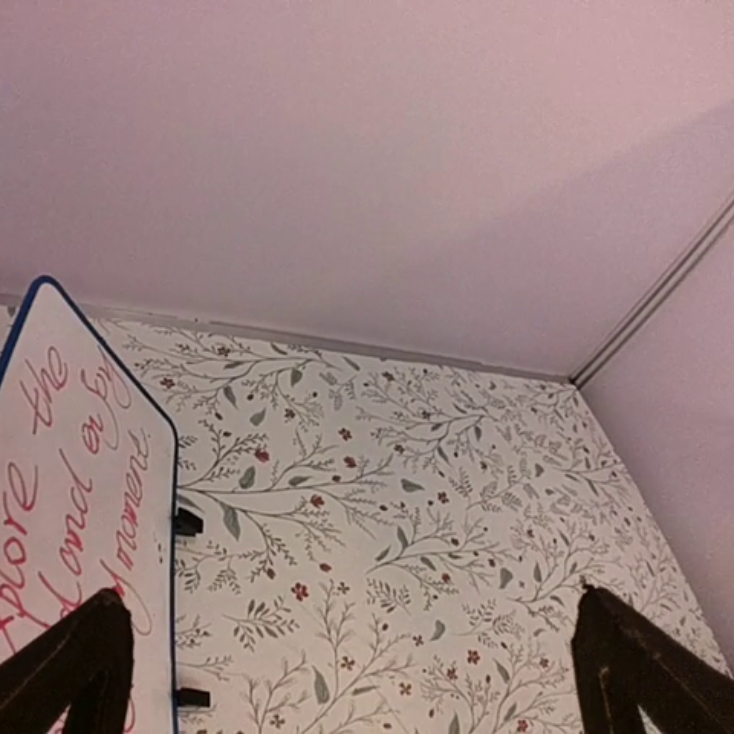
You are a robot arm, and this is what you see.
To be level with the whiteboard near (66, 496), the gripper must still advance 15.6 cm.
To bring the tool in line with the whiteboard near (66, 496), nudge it left.
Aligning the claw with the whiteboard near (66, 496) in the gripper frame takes 17.7 cm to the left and 11.0 cm down.
